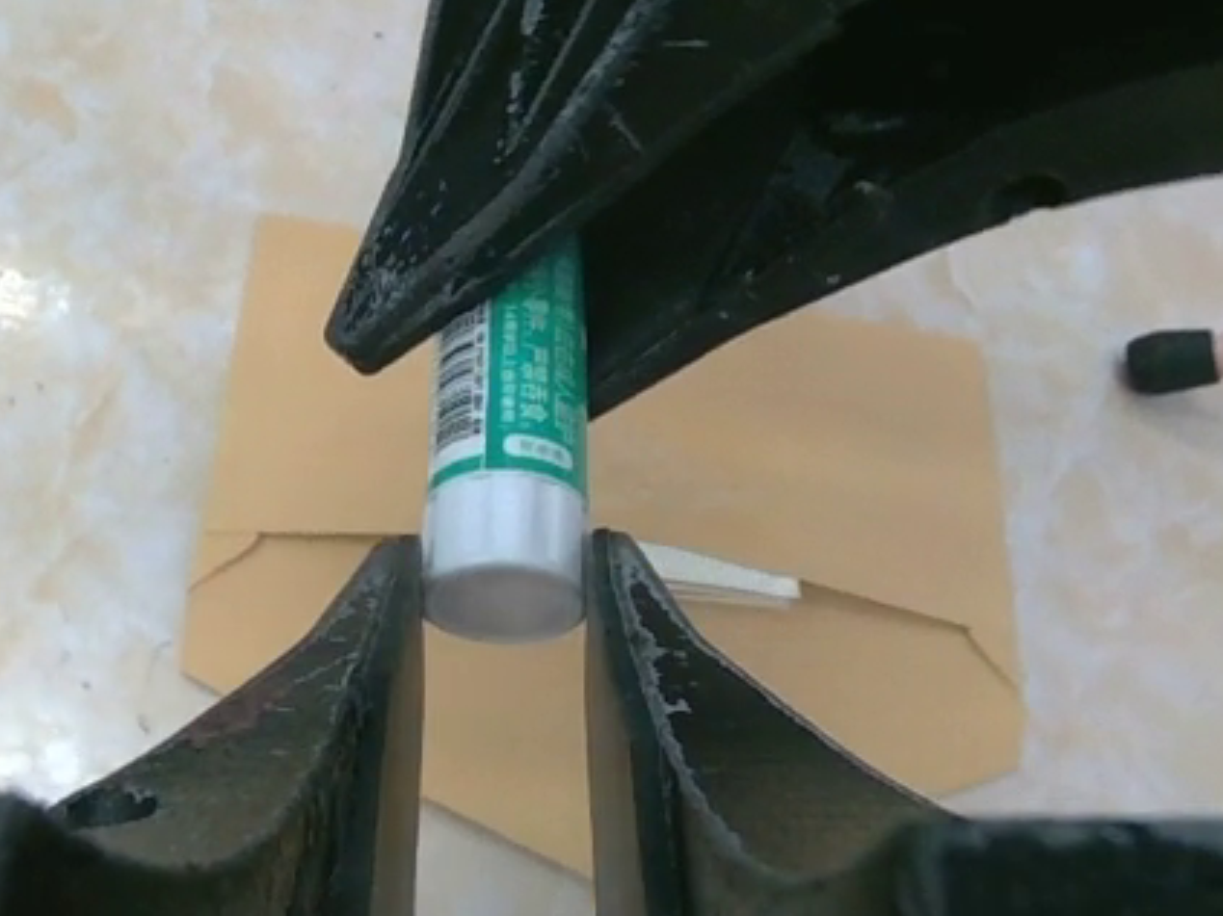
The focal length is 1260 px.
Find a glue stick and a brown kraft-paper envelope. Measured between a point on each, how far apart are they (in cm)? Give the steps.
Glue stick: pixel (504, 492), depth ~ 13.7 cm
Brown kraft-paper envelope: pixel (793, 463), depth ~ 35.1 cm
Difference in the image plane ~ 7.5 cm
Depth difference = 35.1 - 13.7 = 21.4 cm
Distance = sqrt(difference in the image plane**2 + depth difference**2) = sqrt(7.5**2 + 21.4**2) = 22.7 cm
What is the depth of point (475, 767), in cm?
29.4
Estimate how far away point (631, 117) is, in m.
0.132
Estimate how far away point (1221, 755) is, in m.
0.347
